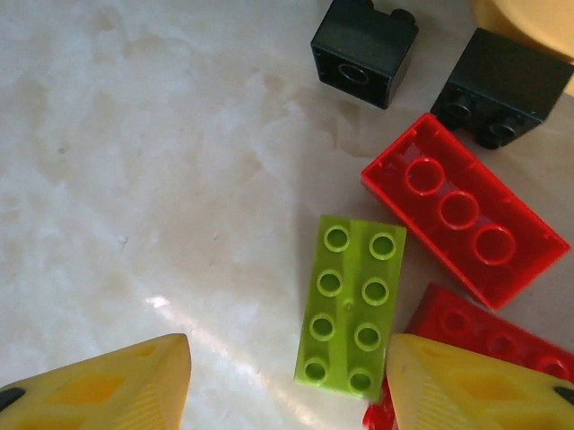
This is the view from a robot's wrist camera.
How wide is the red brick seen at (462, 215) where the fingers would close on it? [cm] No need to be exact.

The red brick seen at (462, 215): about 3 centimeters.

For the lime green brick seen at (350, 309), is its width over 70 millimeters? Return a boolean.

false

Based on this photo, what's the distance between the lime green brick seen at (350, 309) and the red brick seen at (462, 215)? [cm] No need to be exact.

roughly 5 centimeters

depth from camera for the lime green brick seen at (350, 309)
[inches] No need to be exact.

5 inches or so.

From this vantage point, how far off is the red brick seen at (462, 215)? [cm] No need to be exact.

The camera is 12 centimeters from the red brick seen at (462, 215).

